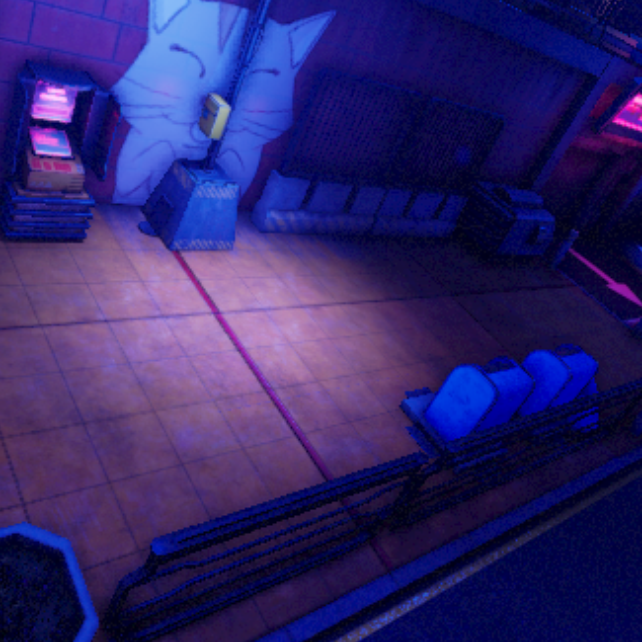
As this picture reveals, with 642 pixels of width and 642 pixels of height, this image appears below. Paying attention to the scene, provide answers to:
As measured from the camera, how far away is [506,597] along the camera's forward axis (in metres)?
6.76

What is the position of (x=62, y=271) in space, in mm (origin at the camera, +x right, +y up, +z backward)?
(-3099, 631, -7702)

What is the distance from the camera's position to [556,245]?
17.2 meters

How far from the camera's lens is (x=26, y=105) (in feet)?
22.2

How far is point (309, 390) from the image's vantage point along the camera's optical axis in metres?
7.80

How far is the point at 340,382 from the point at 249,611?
132 inches

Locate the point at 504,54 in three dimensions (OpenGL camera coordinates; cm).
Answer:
(356, 519, -1173)

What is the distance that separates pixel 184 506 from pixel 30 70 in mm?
5103

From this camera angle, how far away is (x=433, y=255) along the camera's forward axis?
12.6m

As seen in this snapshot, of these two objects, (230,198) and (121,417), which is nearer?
(121,417)

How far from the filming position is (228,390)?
285 inches

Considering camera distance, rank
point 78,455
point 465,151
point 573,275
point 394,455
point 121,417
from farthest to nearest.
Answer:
point 573,275
point 465,151
point 394,455
point 121,417
point 78,455

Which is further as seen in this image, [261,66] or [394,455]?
[261,66]

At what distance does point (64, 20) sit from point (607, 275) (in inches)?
578

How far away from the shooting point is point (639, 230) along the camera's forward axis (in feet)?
74.3

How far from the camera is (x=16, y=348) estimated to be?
6503 millimetres

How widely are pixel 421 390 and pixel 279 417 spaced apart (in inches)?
94.5

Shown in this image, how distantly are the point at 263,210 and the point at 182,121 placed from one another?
2006 millimetres

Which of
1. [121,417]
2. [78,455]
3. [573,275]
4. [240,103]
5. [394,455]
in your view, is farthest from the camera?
[573,275]

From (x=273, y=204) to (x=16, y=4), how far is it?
4561 millimetres

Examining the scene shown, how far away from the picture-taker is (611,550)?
802 centimetres

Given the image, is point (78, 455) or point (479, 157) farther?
point (479, 157)

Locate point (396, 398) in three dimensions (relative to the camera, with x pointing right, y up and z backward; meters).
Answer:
(1.00, -0.97, -8.38)
